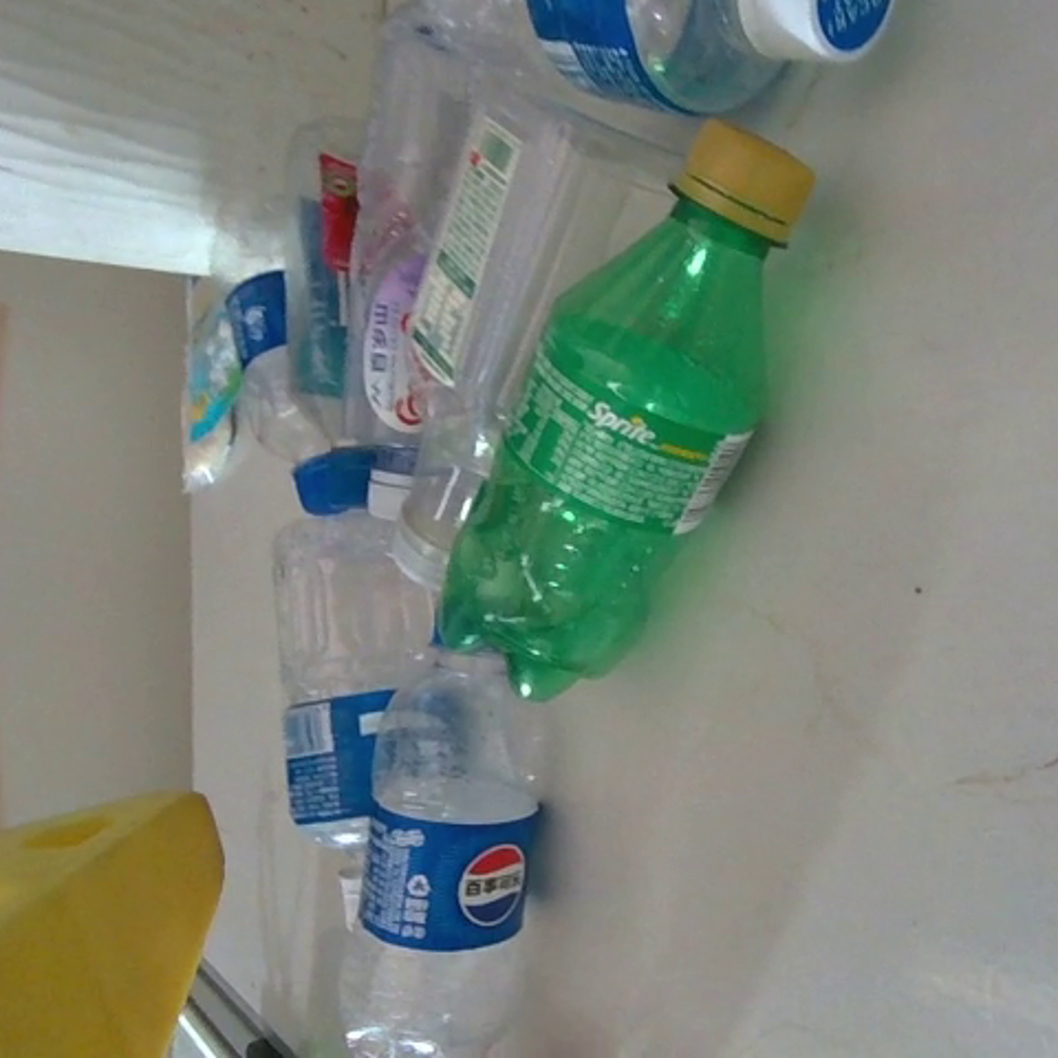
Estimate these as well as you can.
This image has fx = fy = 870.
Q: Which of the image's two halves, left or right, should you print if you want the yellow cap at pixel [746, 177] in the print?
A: right
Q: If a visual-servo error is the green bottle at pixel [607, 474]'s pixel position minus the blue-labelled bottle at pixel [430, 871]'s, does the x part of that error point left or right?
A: right
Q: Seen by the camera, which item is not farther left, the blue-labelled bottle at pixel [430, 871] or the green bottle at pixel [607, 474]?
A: the green bottle
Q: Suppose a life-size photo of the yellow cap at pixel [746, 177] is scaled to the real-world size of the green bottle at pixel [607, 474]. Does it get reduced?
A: no
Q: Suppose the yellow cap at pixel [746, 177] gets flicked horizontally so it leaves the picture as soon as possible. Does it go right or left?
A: right
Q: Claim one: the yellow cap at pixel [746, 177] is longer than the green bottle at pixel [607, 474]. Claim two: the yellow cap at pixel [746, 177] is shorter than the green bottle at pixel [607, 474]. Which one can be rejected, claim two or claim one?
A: claim one
